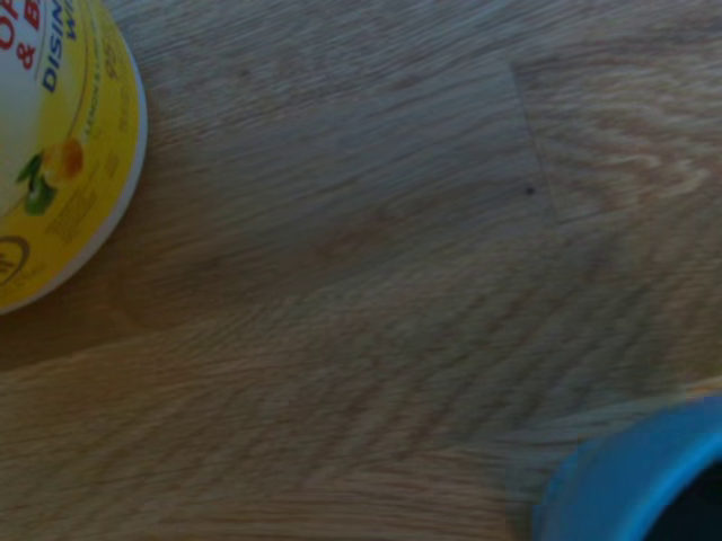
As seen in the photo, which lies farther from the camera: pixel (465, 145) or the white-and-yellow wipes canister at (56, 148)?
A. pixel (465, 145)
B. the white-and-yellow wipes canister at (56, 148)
A

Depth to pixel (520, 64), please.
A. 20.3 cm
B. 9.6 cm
A

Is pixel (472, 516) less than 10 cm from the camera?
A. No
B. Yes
A

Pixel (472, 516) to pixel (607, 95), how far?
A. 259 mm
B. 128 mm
B

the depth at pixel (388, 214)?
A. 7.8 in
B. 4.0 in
A

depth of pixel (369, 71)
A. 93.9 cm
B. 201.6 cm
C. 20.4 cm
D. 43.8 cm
C

